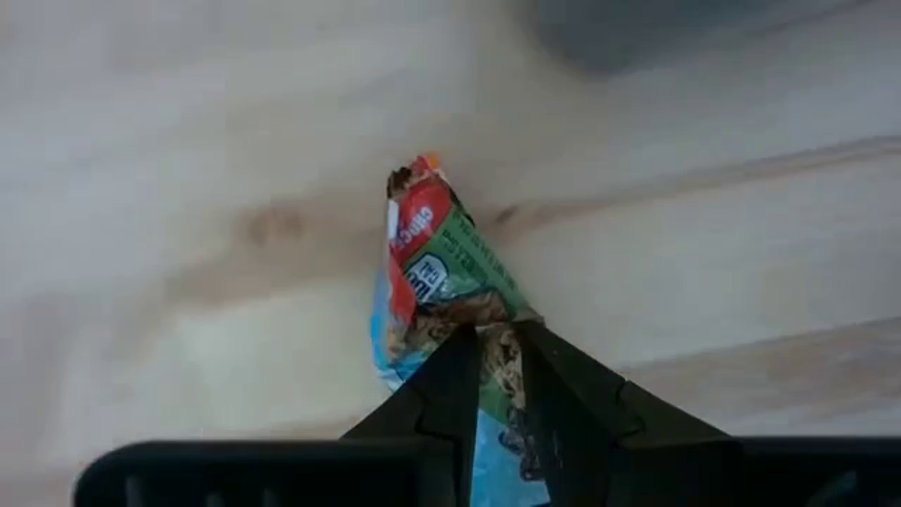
Decreasing the gripper's distance from the granola bar at column 437, row 275 requires a lateral move to the left.
Along the image's vertical axis, the wrapper at column 493, row 352 is displaced from the granola bar at column 437, row 275 in this direction: down.
